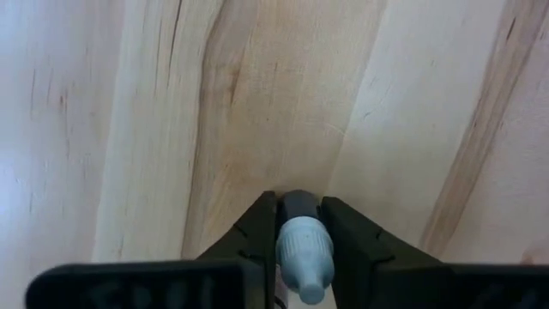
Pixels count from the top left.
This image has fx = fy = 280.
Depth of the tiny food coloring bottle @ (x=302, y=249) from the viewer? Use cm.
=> ~8.1 centimeters
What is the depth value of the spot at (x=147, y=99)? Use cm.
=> ~11.8 centimeters
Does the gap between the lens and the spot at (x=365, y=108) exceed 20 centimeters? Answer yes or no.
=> no
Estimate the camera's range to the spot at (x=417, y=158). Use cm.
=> ~11.8 centimeters
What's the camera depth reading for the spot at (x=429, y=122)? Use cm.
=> ~11.5 centimeters
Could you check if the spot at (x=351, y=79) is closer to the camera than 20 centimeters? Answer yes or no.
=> yes
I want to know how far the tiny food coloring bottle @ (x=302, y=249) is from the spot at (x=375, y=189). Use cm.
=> ~5.5 centimeters
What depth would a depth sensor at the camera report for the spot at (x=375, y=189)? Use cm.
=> ~12.1 centimeters
